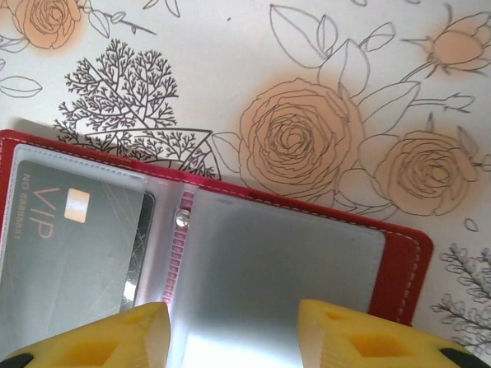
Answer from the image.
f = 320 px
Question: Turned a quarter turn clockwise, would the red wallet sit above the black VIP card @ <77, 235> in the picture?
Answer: no

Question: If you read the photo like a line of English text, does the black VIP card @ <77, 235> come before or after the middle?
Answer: before

